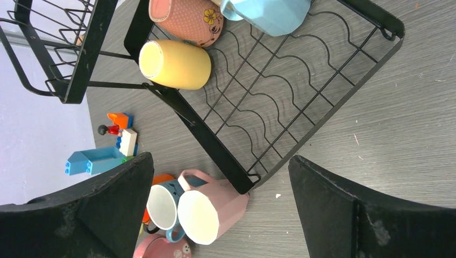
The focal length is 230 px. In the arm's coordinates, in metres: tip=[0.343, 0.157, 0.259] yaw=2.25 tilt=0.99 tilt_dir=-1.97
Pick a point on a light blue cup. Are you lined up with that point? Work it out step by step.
Light blue cup: at (276, 16)
Going straight down, the gripper lands at: (317, 138)
Offset right in the picture ≈ -0.028 m
Offset up in the picture ≈ 0.155 m
Picture right, in the arm's axes = (cos(yaw), sin(yaw)) = (cos(2.25), sin(2.25)) = (-0.628, 0.778)
Picture up, in the arm's axes = (-sin(yaw), cos(yaw)) = (-0.778, -0.628)
Move = offset right · picture right + offset up · picture up = -0.028 · (-0.628, 0.778) + 0.155 · (-0.778, -0.628) = (-0.103, -0.119) m
New position = tip + move = (0.343, 0.157) + (-0.103, -0.119) = (0.240, 0.038) m
Distance to move = √((-0.103)² + (-0.119)²) = 0.157 m
Lined up (within 0.02 m)? 0.157 ≥ 0.02, so no
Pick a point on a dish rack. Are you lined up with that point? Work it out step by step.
Dish rack: at (285, 79)
Going straight down, the gripper lands at: (317, 138)
Offset right in the picture ≈ -0.040 m
Offset up in the picture ≈ 0.089 m
Picture right, in the arm's axes = (cos(yaw), sin(yaw)) = (cos(2.25), sin(2.25)) = (-0.628, 0.778)
Picture up, in the arm's axes = (-sin(yaw), cos(yaw)) = (-0.778, -0.628)
Move = offset right · picture right + offset up · picture up = -0.040 · (-0.628, 0.778) + 0.089 · (-0.778, -0.628) = (-0.044, -0.087) m
New position = tip + move = (0.343, 0.157) + (-0.044, -0.087) = (0.299, 0.070) m
Distance to move = √((-0.044)² + (-0.087)²) = 0.097 m
Lined up (within 0.02 m)? 0.097 ≥ 0.02, so no
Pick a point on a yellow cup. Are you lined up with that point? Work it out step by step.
Yellow cup: at (175, 63)
Going straight down, the gripper lands at: (317, 138)
Offset right in the picture ≈ -0.183 m
Offset up in the picture ≈ 0.116 m
Picture right, in the arm's axes = (cos(yaw), sin(yaw)) = (cos(2.25), sin(2.25)) = (-0.628, 0.778)
Picture up, in the arm's axes = (-sin(yaw), cos(yaw)) = (-0.778, -0.628)
Move = offset right · picture right + offset up · picture up = -0.183 · (-0.628, 0.778) + 0.116 · (-0.778, -0.628) = (0.025, -0.215) m
New position = tip + move = (0.343, 0.157) + (0.025, -0.215) = (0.368, -0.058) m
Distance to move = √(0.025² + (-0.215)²) = 0.216 m
Lined up (within 0.02 m)? 0.216 ≥ 0.02, so no
